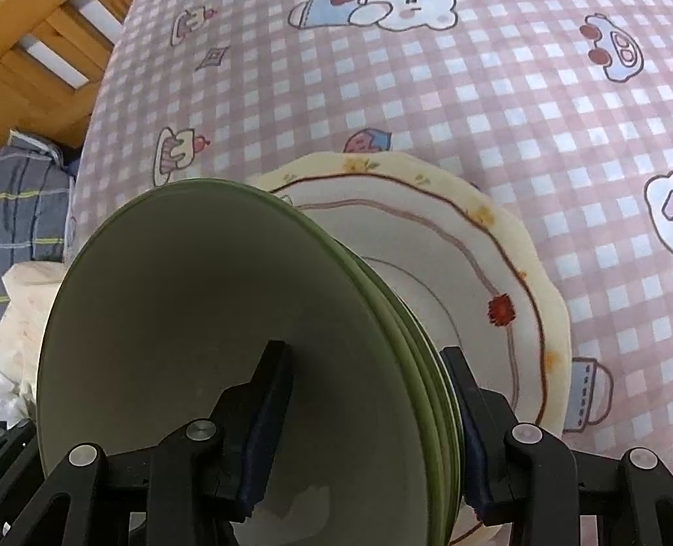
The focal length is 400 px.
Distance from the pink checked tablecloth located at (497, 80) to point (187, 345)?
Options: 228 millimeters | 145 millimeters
228 millimeters
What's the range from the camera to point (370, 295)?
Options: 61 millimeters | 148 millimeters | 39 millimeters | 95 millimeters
61 millimeters
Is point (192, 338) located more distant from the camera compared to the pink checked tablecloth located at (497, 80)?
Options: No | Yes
No
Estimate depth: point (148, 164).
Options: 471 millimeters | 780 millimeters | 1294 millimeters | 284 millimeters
284 millimeters
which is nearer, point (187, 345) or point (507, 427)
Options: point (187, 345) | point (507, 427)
point (507, 427)
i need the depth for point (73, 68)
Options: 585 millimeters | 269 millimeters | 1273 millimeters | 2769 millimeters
585 millimeters
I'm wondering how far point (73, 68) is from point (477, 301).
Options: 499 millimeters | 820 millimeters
820 millimeters
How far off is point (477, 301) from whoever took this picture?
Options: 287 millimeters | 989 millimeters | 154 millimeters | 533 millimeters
154 millimeters
